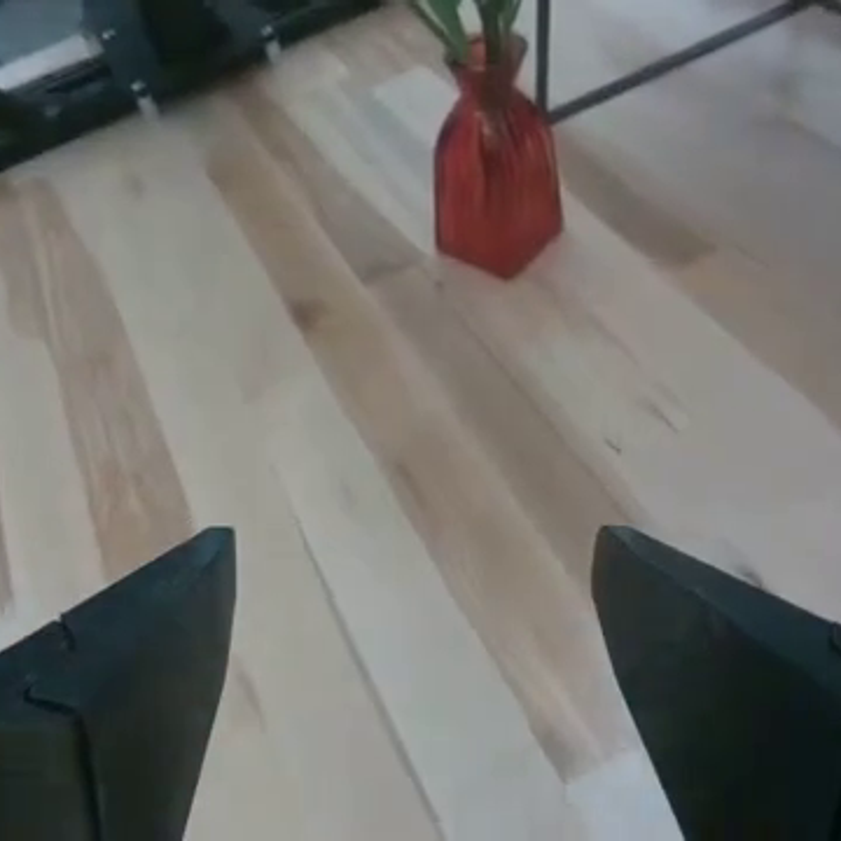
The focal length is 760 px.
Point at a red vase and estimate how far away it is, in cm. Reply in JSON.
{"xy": [498, 218], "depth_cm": 38.1}
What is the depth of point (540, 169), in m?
0.371
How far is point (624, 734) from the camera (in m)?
0.262
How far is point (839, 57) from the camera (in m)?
0.453
